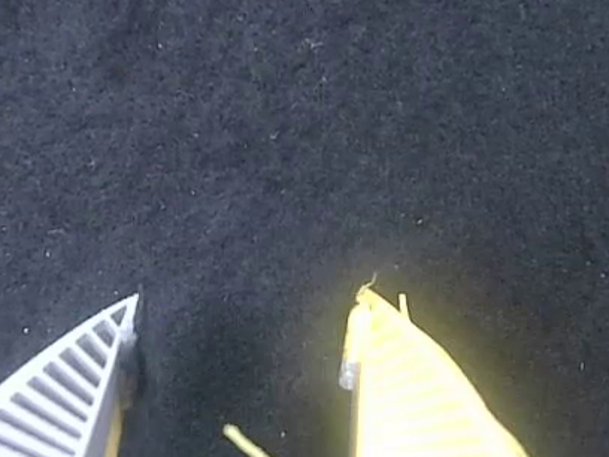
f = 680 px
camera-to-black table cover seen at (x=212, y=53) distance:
16.4 centimetres.
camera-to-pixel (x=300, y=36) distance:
17.0 centimetres.
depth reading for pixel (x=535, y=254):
17.3 centimetres.
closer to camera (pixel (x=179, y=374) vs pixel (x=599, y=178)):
Pixel (x=179, y=374).
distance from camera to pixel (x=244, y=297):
15.5 centimetres.
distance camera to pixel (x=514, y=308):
16.9 centimetres.
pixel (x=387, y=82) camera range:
17.3 centimetres.
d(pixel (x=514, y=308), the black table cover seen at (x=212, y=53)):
9.5 centimetres.
